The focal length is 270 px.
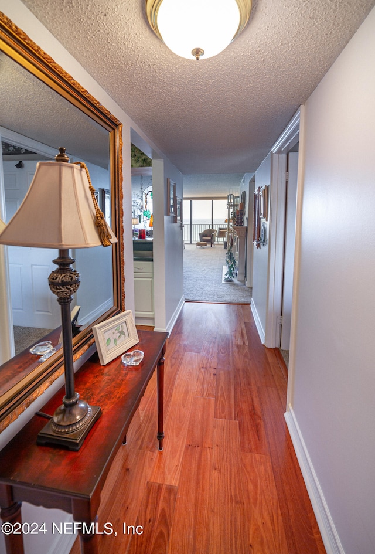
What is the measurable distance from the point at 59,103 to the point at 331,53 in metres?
1.19

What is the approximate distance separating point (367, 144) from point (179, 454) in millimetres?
1799

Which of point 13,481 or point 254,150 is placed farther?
point 254,150

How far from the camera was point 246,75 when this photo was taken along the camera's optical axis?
133 cm

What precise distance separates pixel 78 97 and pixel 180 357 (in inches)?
89.9

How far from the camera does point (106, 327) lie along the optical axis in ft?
4.27

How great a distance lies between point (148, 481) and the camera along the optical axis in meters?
1.44

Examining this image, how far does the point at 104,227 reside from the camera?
83 centimetres

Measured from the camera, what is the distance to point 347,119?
1.09m

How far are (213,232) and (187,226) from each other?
75.1 inches

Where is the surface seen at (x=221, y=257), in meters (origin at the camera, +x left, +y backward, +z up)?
(-1.25, -10.02, 0.74)

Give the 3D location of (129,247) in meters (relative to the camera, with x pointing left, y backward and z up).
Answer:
(0.42, -1.94, 0.22)

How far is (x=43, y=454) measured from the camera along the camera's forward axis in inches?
31.6

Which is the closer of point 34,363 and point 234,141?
point 34,363

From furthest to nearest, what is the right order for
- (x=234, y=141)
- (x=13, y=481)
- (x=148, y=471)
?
(x=234, y=141) > (x=148, y=471) > (x=13, y=481)

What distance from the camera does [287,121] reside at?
195 cm

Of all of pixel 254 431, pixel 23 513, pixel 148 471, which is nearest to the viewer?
pixel 23 513

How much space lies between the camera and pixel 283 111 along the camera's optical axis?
1.78 metres

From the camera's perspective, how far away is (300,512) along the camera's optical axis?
1.29 meters

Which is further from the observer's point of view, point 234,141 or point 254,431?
point 234,141

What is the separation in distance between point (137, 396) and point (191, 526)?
0.72m

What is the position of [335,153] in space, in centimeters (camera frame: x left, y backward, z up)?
(-67, -121, 55)

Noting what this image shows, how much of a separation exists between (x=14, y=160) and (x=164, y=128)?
58.6 inches
